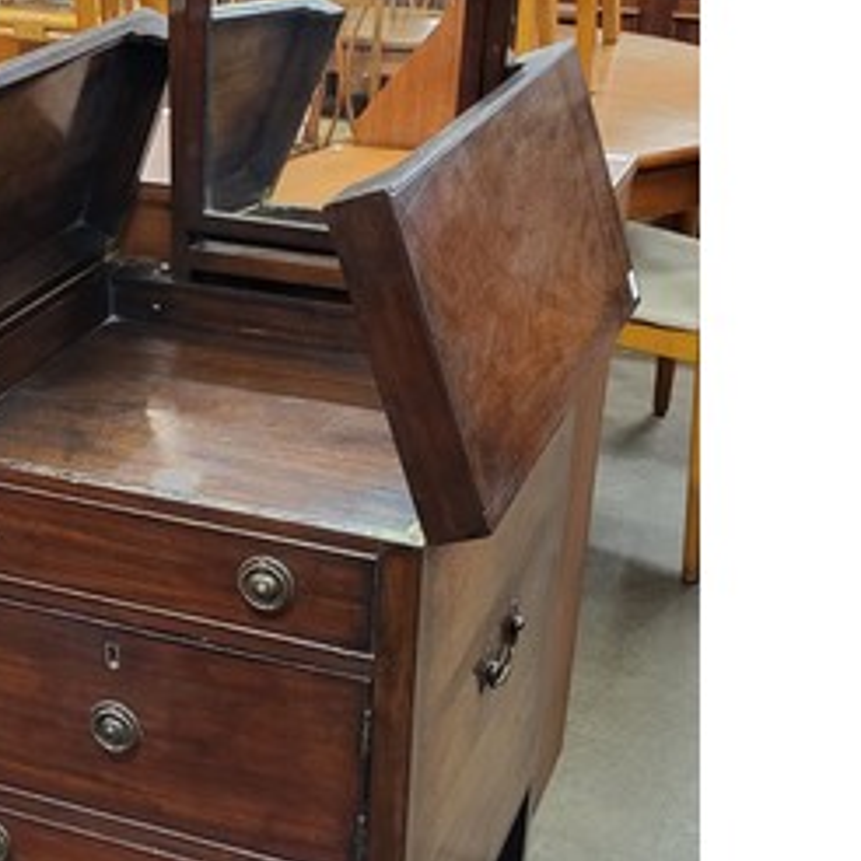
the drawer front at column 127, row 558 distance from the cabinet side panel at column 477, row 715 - 0.4 m
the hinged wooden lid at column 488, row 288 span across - 0.2 m
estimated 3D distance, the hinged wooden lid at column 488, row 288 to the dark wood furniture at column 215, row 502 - 0.3 m
